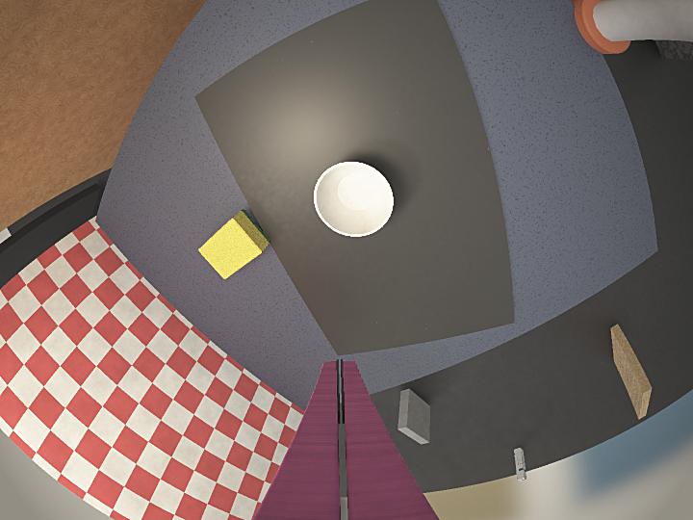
What depth would a depth sensor at the camera report for the bowl at (353, 198)? Answer in millimetres. Answer in a sentence.
From the lens, the bowl at (353, 198) is about 405 mm away.
Please determine how far apart the sponge at (235, 245) and the bowl at (353, 198) are. Answer in millimetres. Answer in a sentence.
The vector from the sponge at (235, 245) to the bowl at (353, 198) has a length of 199 mm.
What's the distance to the sponge at (235, 245) from the camera position? Answer in millimetres. Answer in a sentence.
The range from the camera to the sponge at (235, 245) is 443 mm.
